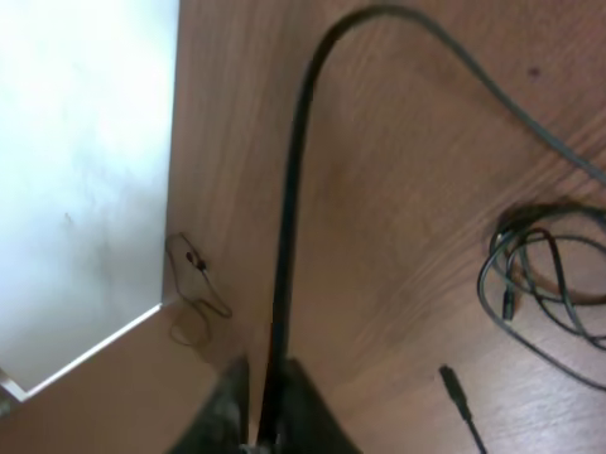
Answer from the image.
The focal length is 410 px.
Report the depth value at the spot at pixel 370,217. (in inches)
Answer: 15.9
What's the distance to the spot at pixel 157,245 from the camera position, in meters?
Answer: 0.807
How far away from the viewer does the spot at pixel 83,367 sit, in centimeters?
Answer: 93.1
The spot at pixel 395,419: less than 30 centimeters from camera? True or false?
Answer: false
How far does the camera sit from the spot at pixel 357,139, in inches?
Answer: 14.5
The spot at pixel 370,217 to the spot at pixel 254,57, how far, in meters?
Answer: 0.196
